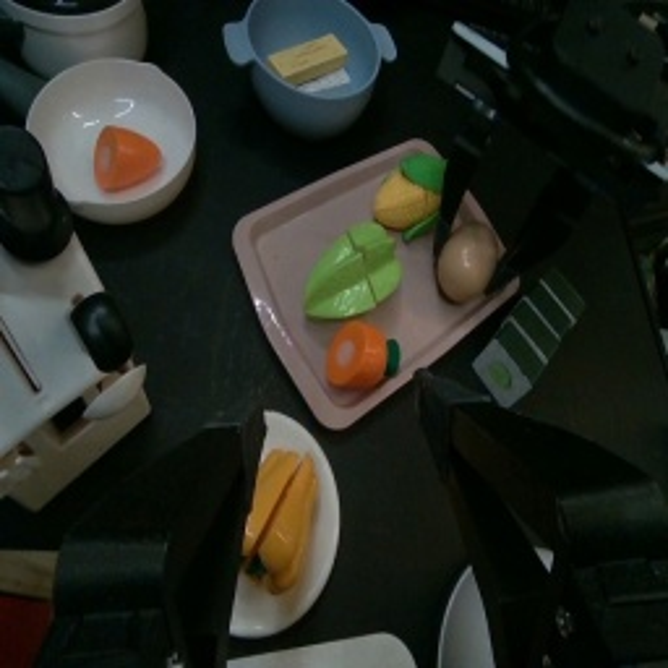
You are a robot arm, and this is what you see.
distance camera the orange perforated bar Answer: not in view
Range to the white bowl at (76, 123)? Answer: 0.324 m
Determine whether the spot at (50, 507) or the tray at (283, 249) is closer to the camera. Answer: the spot at (50, 507)
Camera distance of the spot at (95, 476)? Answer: 0.248 m
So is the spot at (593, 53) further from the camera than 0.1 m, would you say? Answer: yes
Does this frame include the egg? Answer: yes
